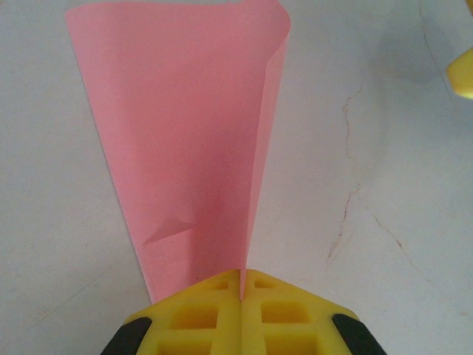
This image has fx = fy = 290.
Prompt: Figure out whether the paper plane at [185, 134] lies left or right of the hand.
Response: The paper plane at [185, 134]? left.

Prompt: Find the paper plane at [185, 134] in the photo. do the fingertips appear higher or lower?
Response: The fingertips are lower in the photo.

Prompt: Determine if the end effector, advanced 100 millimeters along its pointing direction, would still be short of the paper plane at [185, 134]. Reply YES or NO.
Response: NO

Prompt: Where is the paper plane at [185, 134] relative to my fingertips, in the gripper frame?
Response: You'd move 23 millimeters to the left, 35 millimeters up and 49 millimeters forward.

